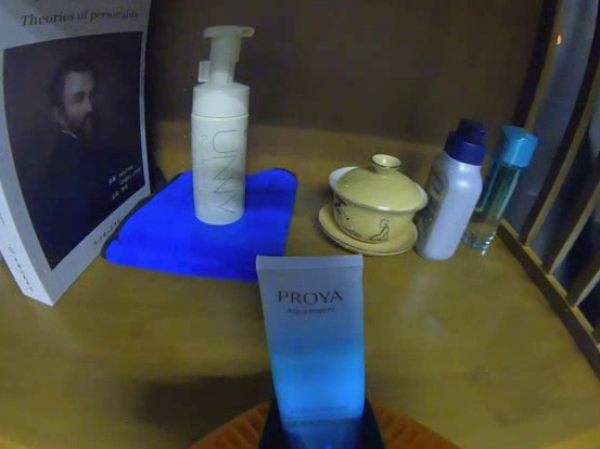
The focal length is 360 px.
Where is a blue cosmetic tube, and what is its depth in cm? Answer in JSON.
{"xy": [313, 361], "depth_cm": 10.8}
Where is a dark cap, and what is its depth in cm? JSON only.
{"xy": [467, 145], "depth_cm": 23.9}
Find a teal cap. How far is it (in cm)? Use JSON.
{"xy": [518, 146], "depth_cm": 25.7}
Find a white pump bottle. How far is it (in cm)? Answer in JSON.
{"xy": [219, 139], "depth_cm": 23.4}
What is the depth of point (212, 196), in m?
0.265
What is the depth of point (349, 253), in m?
0.294
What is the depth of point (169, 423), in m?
0.152
